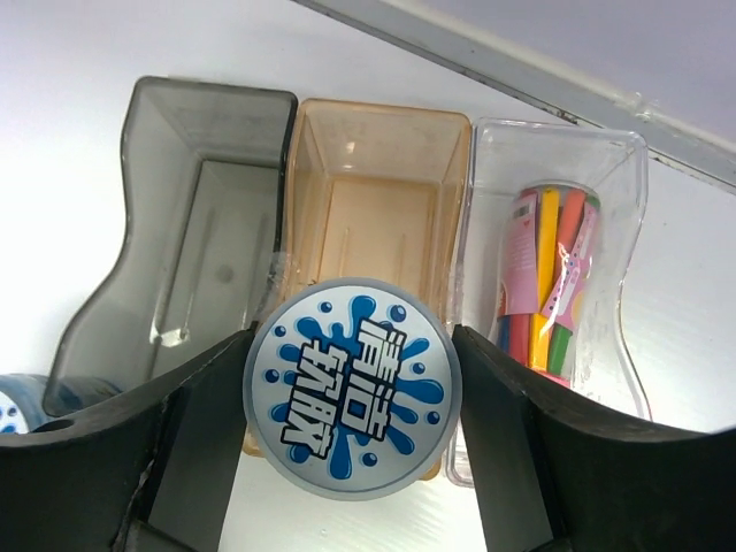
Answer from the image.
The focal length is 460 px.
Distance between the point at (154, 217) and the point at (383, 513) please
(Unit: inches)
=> About 7.7 inches.
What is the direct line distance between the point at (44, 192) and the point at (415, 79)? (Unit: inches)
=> About 9.5 inches.
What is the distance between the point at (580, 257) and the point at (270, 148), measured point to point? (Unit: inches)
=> About 7.0 inches.
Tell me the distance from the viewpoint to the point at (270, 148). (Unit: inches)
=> About 10.4 inches.
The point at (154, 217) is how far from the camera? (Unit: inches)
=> About 9.5 inches.
